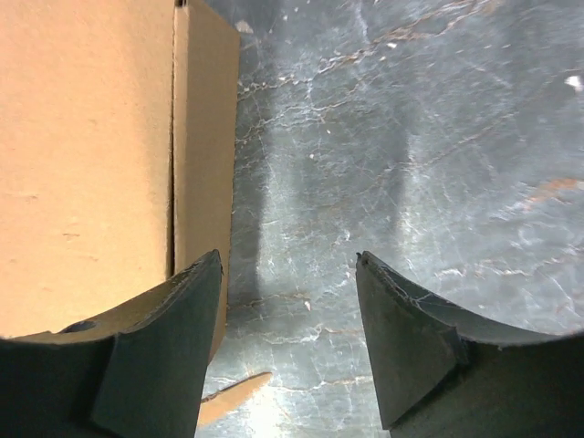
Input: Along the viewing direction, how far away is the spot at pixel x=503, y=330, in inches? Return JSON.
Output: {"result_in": 2.7}
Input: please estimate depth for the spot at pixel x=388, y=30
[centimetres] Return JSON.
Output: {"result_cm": 17.1}
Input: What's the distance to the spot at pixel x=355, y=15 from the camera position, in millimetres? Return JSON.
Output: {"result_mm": 171}
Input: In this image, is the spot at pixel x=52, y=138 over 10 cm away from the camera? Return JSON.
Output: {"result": true}
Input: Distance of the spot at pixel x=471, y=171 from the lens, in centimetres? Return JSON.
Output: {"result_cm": 18.3}
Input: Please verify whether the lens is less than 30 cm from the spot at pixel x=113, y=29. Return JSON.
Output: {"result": true}
